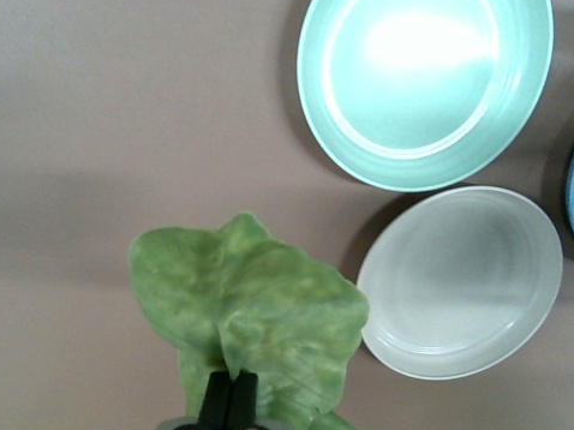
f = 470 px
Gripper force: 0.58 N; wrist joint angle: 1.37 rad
<question>please estimate depth for the spot at pixel column 87, row 6
I need it in cm. Use a full sentence.</question>
<answer>In camera coordinates, the spot at pixel column 87, row 6 has a depth of 33.1 cm.</answer>
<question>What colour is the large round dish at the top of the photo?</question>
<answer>Light mint green</answer>
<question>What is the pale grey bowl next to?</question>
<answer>It is next to a larger round dish.</answer>
<question>How far is the lettuce @ column 252, row 305 from where the picture was taken? I need it in cm. Use a full sentence.</question>
<answer>The photo places the lettuce @ column 252, row 305 at a depth of 14.5 cm.</answer>
<question>How much farther than the spot at pixel column 235, row 151 is the spot at pixel column 426, row 368 from the camera? I need it in cm. Use a full sentence.</question>
<answer>The spot at pixel column 426, row 368 sits deeper in the scene than the spot at pixel column 235, row 151, by 7.9 cm.</answer>
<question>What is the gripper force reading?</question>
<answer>0.58 N</answer>
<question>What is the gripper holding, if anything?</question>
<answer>The gripper is holding a leafy piece of lettuce.</answer>
